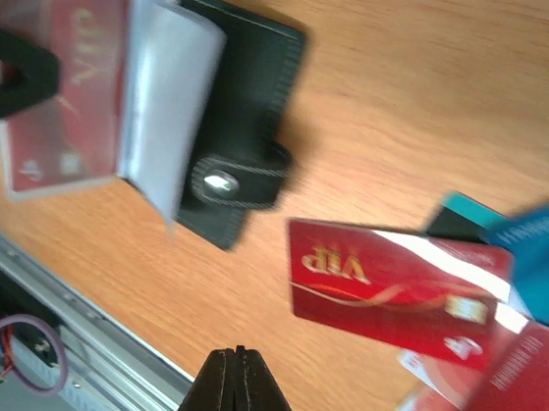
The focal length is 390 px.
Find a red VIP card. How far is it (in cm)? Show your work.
Pixel: (423, 294)
Edge pixels: (291, 266), (495, 310)
Size in the image = √((495 − 291)² + (310 − 266)²) = 209 px
Actual size ≈ 8.2 cm
Depth = focal length × actual size ÷ size in the image = 390 × 8.2 ÷ 209 = 15.3 cm
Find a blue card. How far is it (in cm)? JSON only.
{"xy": [523, 235], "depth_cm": 12.5}
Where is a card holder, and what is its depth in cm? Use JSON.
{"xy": [238, 171], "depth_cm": 14.7}
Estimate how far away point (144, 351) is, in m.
0.29
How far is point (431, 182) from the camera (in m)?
0.14
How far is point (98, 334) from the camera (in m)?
0.32
